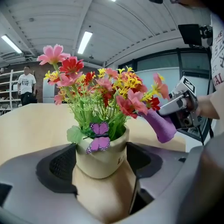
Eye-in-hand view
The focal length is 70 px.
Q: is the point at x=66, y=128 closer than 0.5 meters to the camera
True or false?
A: true
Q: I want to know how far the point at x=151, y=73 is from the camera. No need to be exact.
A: Approximately 2.0 meters.
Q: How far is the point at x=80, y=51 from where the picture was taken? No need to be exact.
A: It's 1.8 meters away.
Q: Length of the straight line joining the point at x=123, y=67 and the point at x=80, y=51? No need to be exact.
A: Around 2.1 meters.
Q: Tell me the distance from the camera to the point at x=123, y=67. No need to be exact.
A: The depth is 3.0 meters.
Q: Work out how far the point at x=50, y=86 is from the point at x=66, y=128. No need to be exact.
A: That's roughly 3.2 meters.
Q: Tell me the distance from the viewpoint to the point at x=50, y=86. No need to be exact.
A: It's 2.0 meters away.
